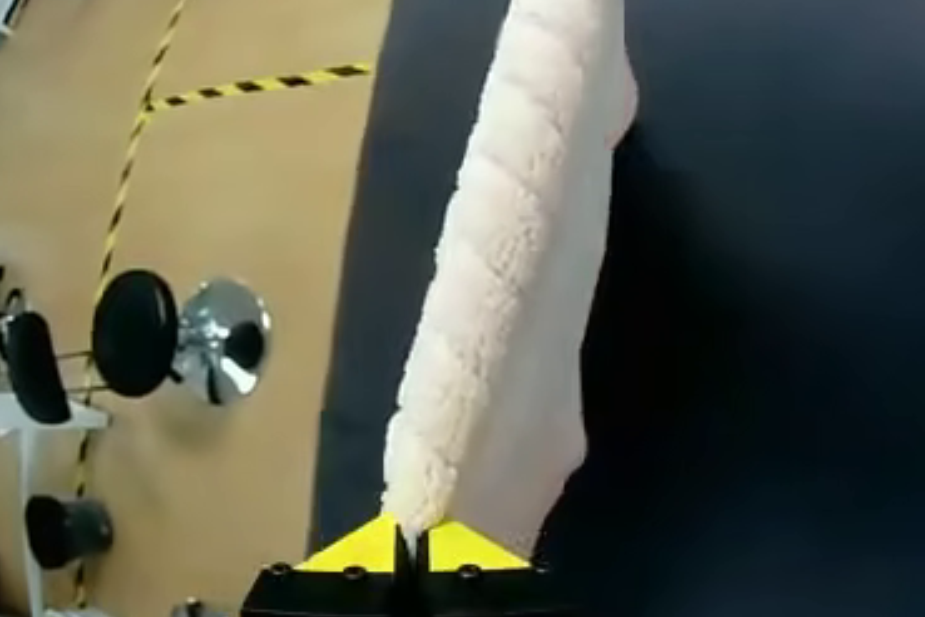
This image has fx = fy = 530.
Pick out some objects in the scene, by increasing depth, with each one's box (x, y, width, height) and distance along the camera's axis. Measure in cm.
1. black round stool: [90, 271, 90, 128]; 114.4 cm
2. black trash can: [25, 497, 88, 72]; 139.2 cm
3. black office chair: [5, 271, 266, 155]; 143.9 cm

